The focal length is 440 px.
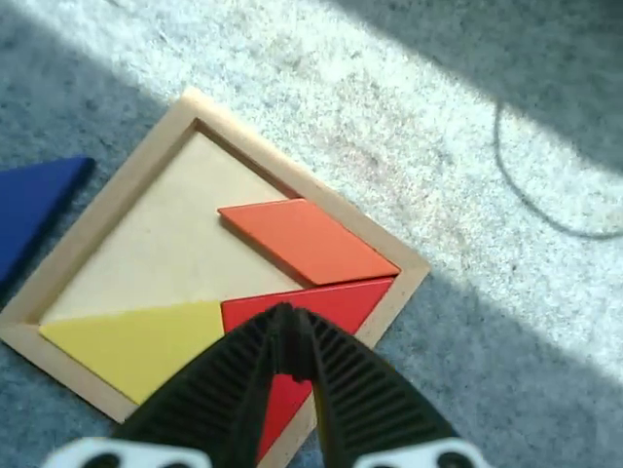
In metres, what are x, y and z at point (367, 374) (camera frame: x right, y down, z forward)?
(0.010, 0.031, 0.098)

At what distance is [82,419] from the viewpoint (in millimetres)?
170

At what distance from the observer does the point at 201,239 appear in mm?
176

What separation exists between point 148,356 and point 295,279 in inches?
2.43

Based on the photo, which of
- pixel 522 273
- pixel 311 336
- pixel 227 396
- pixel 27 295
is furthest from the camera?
pixel 522 273

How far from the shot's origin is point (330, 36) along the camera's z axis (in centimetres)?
19.0

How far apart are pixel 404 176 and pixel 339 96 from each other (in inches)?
1.75

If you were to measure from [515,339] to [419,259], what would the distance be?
53 mm

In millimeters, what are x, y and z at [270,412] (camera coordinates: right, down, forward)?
(-20, 67, 166)

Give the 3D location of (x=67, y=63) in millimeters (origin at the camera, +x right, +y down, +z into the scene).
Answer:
(-104, -69, 179)

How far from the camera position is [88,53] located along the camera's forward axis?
180mm

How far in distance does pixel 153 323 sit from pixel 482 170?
5.82 inches

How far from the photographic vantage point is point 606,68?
7.84 inches

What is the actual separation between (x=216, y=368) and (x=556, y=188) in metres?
0.16

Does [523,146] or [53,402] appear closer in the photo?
[53,402]

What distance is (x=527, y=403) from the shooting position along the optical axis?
0.18m

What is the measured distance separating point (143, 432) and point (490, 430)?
0.15 metres

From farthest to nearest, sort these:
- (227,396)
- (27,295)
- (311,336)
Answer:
1. (27,295)
2. (311,336)
3. (227,396)

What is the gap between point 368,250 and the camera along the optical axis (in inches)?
6.82

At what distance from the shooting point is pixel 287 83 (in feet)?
0.61

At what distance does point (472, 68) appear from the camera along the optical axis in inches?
7.63

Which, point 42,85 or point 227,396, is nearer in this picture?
point 227,396

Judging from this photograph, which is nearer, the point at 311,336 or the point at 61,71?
the point at 311,336
